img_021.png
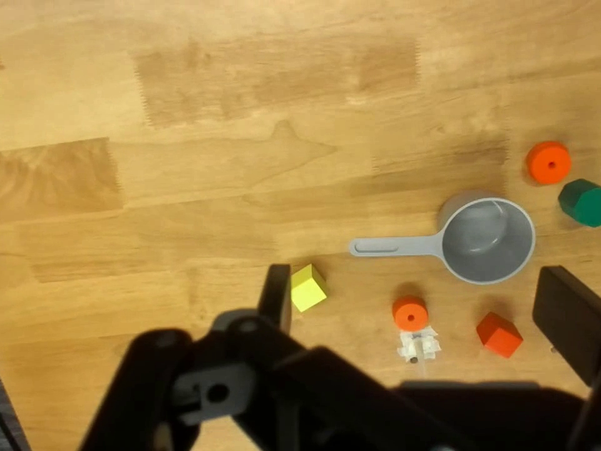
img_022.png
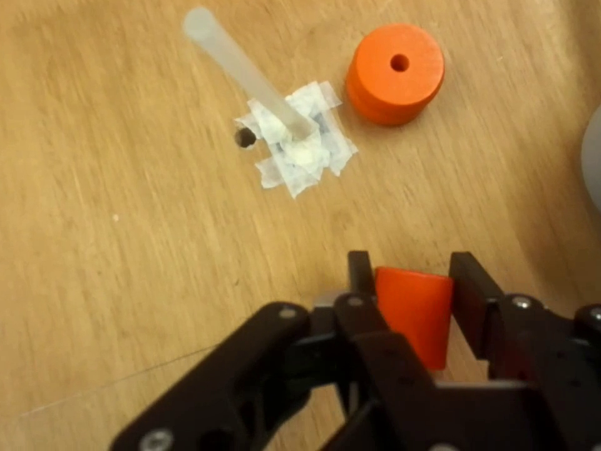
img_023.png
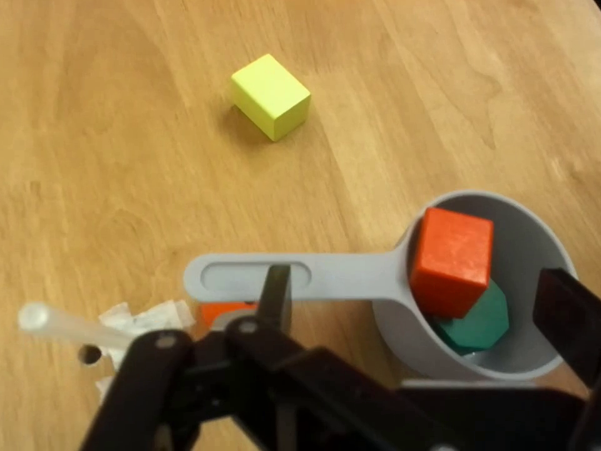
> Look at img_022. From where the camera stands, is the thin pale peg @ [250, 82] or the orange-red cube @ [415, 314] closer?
The thin pale peg.
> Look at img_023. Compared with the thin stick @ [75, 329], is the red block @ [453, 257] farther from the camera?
Yes.
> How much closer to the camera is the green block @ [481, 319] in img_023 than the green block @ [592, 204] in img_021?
8.3 in.
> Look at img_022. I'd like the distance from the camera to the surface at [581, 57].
7.8 in.
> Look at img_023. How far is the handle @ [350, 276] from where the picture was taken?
7.0 in.
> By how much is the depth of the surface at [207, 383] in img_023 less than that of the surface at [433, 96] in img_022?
2.8 in.
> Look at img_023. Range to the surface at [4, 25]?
10.2 in.
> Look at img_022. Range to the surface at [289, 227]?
7.7 in.
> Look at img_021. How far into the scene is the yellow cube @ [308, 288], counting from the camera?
19.0 in.
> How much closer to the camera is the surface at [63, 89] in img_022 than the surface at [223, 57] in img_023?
3.0 in.
